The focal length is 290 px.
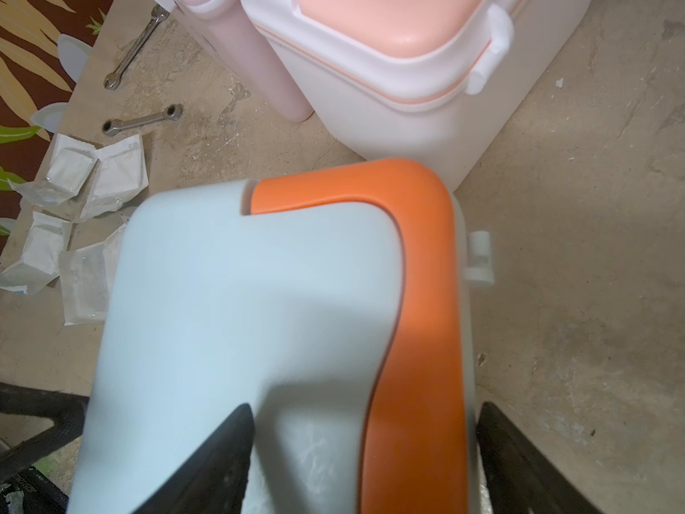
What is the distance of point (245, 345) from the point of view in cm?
10.7

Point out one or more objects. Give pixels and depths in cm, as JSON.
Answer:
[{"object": "orange handle", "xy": [422, 290], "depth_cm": 8.7}]

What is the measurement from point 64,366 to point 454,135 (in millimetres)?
494

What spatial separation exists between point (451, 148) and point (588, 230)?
12.6cm

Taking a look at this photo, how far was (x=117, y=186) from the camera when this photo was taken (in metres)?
0.40

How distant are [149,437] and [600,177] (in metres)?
0.31

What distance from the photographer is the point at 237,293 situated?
11.3 cm

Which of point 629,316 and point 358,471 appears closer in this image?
point 358,471

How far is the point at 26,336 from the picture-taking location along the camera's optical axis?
41.6 cm

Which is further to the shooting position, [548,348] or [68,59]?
[68,59]

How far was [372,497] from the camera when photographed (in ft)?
0.27

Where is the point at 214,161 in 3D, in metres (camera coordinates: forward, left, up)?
(0.357, 0.152, 0.106)

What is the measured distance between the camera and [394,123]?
157mm

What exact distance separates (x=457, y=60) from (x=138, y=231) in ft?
0.51

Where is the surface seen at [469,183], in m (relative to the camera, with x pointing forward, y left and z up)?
(0.242, -0.110, 0.059)

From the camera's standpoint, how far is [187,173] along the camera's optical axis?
36.9 centimetres

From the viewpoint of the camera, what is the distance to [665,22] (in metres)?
0.21
